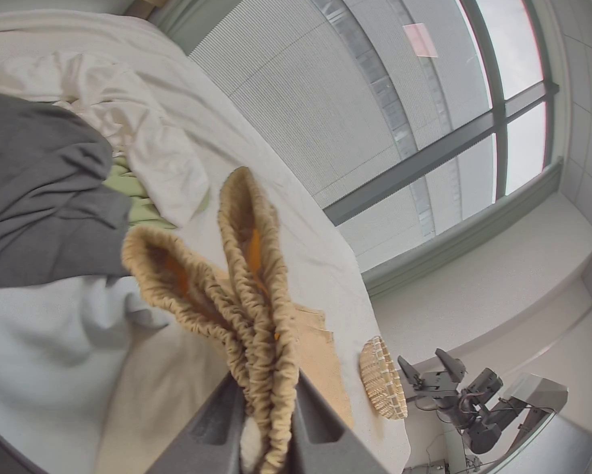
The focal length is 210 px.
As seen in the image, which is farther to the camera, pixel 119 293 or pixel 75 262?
pixel 119 293

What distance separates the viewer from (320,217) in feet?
3.665

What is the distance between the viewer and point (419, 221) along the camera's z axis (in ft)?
5.521

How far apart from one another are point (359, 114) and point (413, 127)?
402 mm

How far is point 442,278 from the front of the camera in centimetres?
183.2

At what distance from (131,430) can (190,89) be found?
28.66 inches

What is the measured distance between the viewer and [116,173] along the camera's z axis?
0.165 metres

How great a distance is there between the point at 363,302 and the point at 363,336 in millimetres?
348

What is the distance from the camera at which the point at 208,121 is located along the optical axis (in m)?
0.467

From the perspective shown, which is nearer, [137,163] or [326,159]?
[137,163]

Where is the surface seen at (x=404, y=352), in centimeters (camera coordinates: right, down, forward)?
(103.5, 102.4, 168.4)

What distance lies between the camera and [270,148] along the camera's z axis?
973 mm

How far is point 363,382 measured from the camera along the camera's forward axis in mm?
499

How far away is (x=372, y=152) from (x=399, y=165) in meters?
0.247

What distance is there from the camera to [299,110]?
3.579ft

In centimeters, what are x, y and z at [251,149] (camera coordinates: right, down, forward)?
(-14.5, -30.4, 68.4)

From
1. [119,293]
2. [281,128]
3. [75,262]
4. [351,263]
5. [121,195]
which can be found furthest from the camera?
[351,263]

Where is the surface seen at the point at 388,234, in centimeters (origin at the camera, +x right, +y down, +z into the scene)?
(78.6, -2.7, 173.2)

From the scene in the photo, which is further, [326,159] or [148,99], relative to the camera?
[326,159]

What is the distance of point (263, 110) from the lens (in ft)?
3.449

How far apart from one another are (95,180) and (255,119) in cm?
112.2

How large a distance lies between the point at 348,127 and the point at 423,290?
162.0cm

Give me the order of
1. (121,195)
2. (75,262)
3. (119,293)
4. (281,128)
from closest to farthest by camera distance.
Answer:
(75,262)
(119,293)
(121,195)
(281,128)
